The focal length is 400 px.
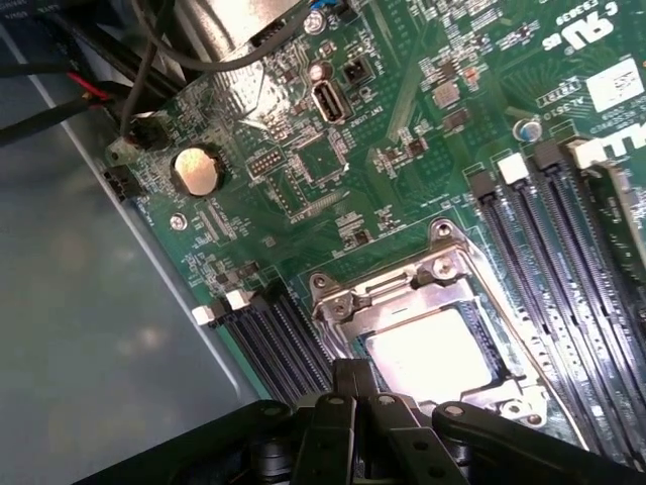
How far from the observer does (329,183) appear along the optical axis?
0.158 meters

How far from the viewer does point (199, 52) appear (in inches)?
6.64

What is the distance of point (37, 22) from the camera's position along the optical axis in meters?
0.172

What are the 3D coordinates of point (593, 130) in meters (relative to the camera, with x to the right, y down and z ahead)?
(0.089, -0.038, 0.130)

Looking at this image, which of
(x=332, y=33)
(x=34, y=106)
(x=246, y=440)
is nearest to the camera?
(x=246, y=440)

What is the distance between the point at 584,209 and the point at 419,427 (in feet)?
0.318

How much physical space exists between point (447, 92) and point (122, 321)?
0.149m

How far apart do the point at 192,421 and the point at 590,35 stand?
20.2cm

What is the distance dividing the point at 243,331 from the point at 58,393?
3.08 inches

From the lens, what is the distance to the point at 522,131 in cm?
12.7

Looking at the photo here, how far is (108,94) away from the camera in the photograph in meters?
0.152

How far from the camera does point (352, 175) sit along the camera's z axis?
0.507 feet

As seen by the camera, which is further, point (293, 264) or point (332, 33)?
point (293, 264)

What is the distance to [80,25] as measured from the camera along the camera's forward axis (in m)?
0.161

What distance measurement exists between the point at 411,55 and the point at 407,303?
9.2cm

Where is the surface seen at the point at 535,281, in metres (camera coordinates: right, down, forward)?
(0.080, 0.013, 0.148)

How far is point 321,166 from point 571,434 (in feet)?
0.514

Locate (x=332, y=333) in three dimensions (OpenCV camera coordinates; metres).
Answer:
(0.004, 0.038, 0.176)

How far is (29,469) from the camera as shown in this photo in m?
0.113

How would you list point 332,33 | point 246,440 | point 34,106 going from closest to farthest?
point 246,440, point 332,33, point 34,106

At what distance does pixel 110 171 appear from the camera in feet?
0.555

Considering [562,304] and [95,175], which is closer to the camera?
[562,304]
